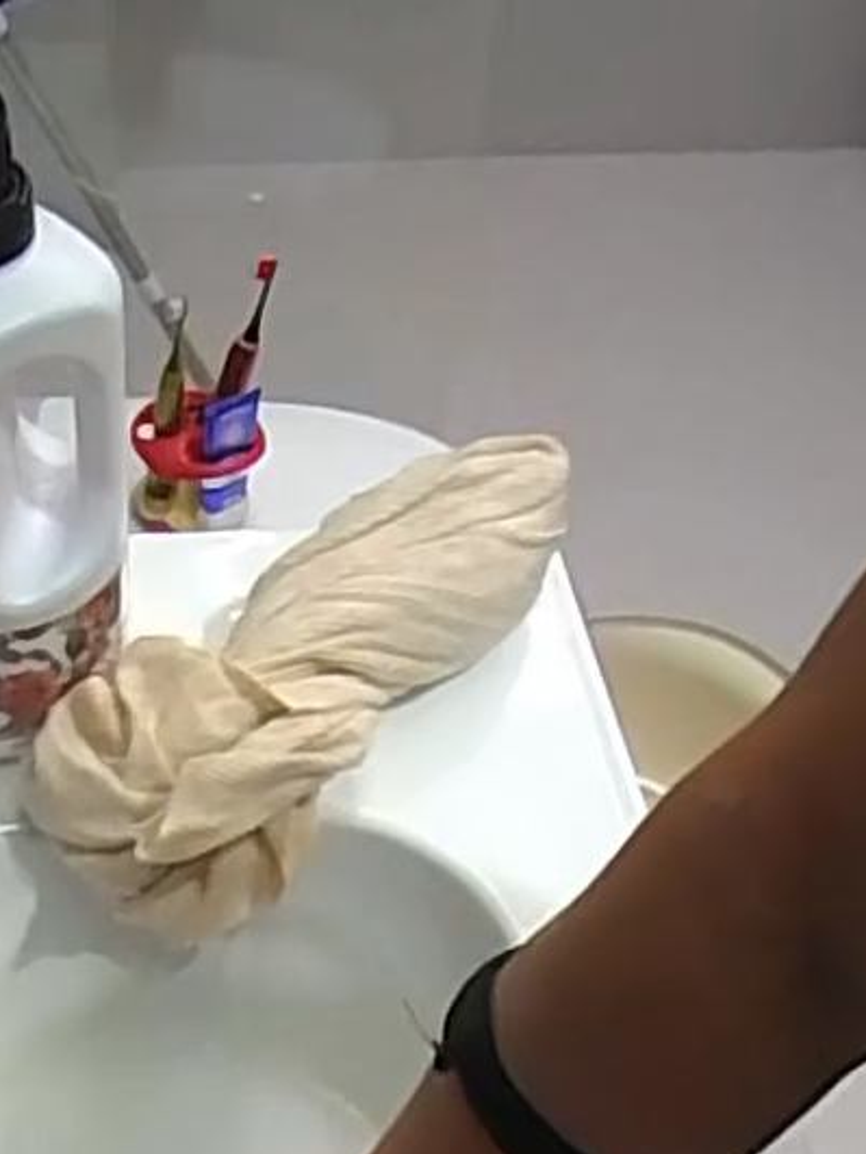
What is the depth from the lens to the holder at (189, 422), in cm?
127.2
